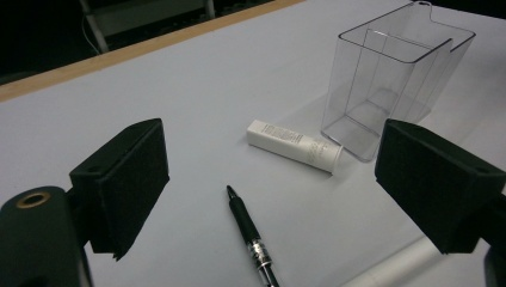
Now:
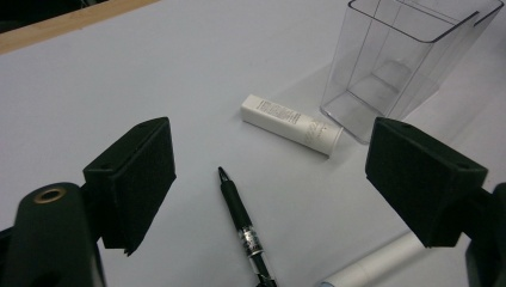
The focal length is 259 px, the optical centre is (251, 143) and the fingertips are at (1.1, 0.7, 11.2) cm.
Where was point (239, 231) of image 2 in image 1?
[248, 244]
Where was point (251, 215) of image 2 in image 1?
[260, 229]
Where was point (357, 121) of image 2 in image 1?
[356, 141]
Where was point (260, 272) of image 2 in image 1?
[270, 282]
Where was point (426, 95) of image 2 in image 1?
[418, 116]
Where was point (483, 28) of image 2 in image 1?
[460, 54]
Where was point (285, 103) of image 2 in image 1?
[288, 127]
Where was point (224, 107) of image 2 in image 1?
[230, 132]
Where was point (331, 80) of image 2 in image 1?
[328, 106]
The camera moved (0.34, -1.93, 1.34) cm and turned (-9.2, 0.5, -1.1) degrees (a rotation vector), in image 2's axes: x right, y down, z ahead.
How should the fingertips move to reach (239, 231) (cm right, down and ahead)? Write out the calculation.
Same point in image 1: (248, 244)
Lens distortion: small
With the camera's turn undone = (248, 244) rotated by (9.2, -0.5, 1.1) degrees = (244, 198)
Shift in y = 198 − 231 = -33 px
Pixels from centre = 198 − 143 = 55 px
Depth = (focal length × move down − pixels from centre × move ahead) ÷ shift = (259 × (-1.93) − 55 × 1.34) ÷ (-33) = (-499.87 − 73.7) ÷ (-33) = -573.57 ÷ (-33) = 17.4 cm
Right of the camera = (x − centre x) × depth ÷ focal length = (239 − 251) × 17.4 ÷ 259 = -0.8 cm
Down from the camera = (y − centre y) × depth ÷ focal length = (231 − 143) × 17.4 ÷ 259 = 5.9 cm
Offset = (right, down, depth) − fingertips = (-0.8, 5.9, 17.4) − (1.1, 0.7, 11.2) = (-1.9, 5.2, 6.2) cm
Would the fingertips close on that exact spot? no
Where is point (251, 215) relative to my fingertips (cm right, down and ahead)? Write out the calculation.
Same point in image 1: (260, 229)
Lens distortion: small
With the camera's turn undone = (260, 229) rotated by (9.2, -0.5, 1.1) degrees = (256, 185)
Shift in y = 185 − 215 = -30 px
Pixels from centre = 185 − 143 = 42 px
Depth = (focal length × move down − pixels from centre × move ahead) ÷ shift = (259 × (-1.93) − 42 × 1.34) ÷ (-30) = (-499.87 − 56.28) ÷ (-30) = -556.15 ÷ (-30) = 18.5 cm
Right of the camera = (x − centre x) × depth ÷ focal length = (251 − 251) × 18.5 ÷ 259 = 0.0 cm
Down from the camera = (y − centre y) × depth ÷ focal length = (215 − 143) × 18.5 ÷ 259 = 5.1 cm
Offset = (right, down, depth) − fingertips = (0.0, 5.1, 18.5) − (1.1, 0.7, 11.2) = (-1.1, 4.4, 7.3) cm
Would the fingertips close on that exact spot? no
